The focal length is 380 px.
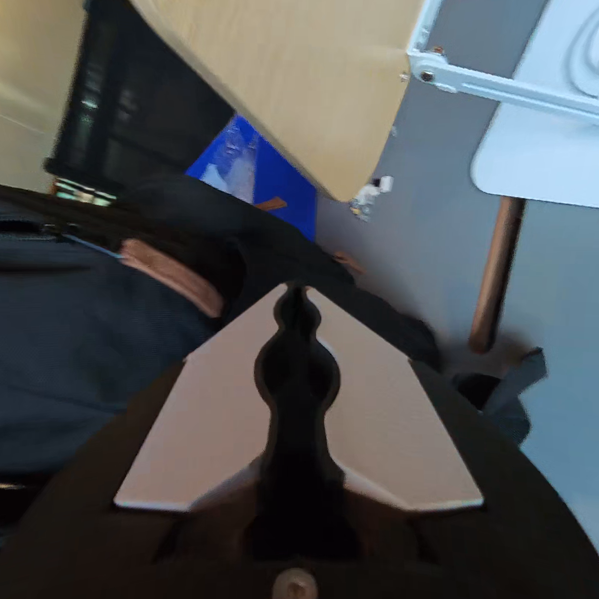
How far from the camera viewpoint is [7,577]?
2.04 inches

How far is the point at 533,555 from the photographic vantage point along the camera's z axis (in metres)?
0.054

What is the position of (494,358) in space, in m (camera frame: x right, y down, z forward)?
(0.147, 0.047, 0.285)

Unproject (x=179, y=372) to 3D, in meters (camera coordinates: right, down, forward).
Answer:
(-0.029, 0.018, 0.091)

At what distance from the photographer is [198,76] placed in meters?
1.034

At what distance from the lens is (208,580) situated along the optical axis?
0.048m

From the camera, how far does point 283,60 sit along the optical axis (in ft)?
0.510

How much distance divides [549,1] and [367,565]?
0.436 metres

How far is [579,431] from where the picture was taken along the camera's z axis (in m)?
0.233

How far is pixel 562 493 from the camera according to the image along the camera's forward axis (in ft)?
0.752

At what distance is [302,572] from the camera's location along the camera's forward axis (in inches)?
1.93

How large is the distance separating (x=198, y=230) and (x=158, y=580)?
0.732 feet

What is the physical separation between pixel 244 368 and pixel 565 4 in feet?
1.303

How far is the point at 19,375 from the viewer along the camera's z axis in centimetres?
16.1

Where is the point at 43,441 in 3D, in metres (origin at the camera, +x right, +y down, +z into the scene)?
(-0.121, 0.069, 0.177)
